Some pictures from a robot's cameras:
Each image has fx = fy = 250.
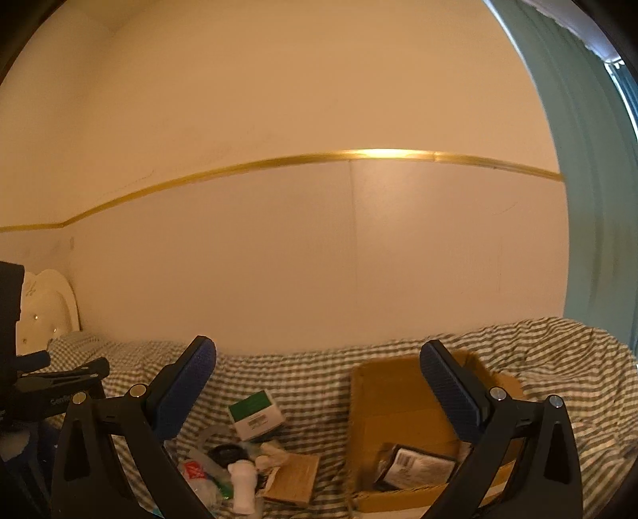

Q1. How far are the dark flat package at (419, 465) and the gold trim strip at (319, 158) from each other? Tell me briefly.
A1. Roughly 23.0 inches.

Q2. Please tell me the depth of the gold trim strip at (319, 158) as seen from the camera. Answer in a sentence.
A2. I'd say 19.1 inches.

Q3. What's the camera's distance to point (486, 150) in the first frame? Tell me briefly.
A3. Estimated at 17.3 inches.

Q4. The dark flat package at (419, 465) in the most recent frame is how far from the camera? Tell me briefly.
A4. 9.3 inches or so.

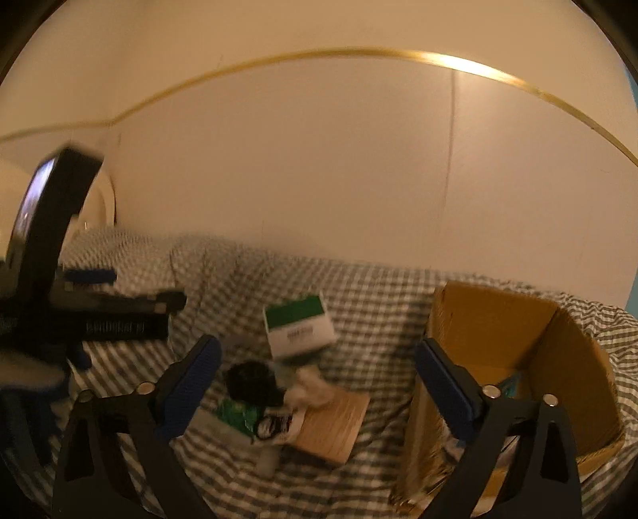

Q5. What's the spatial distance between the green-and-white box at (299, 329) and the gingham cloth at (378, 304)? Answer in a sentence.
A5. The distance is about 5.4 inches.

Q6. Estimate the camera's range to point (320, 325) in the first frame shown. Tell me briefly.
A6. 21.1 inches, roughly.

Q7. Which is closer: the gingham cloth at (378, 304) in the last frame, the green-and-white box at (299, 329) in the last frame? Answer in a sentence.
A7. I'd say the green-and-white box.

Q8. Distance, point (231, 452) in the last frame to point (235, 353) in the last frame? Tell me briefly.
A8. Around 6.5 inches.

